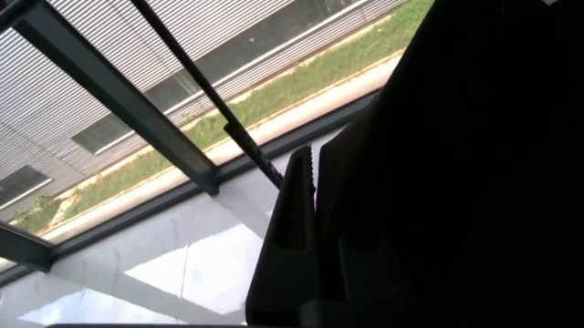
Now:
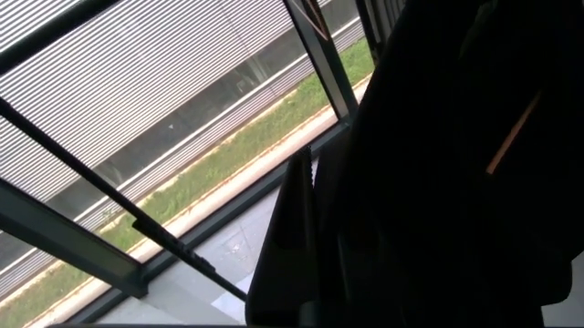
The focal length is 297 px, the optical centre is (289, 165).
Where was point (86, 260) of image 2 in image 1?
[171, 150]
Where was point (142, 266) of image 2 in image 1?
[216, 168]
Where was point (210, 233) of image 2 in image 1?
[281, 151]
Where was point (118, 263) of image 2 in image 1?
[196, 160]
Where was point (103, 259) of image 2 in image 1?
[185, 154]
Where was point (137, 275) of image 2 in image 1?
[211, 175]
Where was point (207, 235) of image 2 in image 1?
[275, 155]
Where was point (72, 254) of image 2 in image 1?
[161, 144]
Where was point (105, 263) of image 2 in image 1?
[186, 158]
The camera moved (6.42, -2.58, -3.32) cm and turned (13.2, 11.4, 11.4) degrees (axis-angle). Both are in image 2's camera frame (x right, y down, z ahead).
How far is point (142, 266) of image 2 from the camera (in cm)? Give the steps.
Same point in image 1: (216, 168)
Lens distortion: small
Without the rotation = (216, 168) rotated by (-13.2, -11.4, -11.4) degrees = (155, 263)
Disparity in x = 155 − 142 = 13 px
Pixels from centre = 155 − 289 = -134 px
Depth = (focal length × move right − pixels from centre × move ahead) ÷ disparity = (297 × 6.42 − (-134) × (-3.32)) ÷ 13 = (1906.74 − 444.88) ÷ 13 = 1461.86 ÷ 13 = 112.5 cm
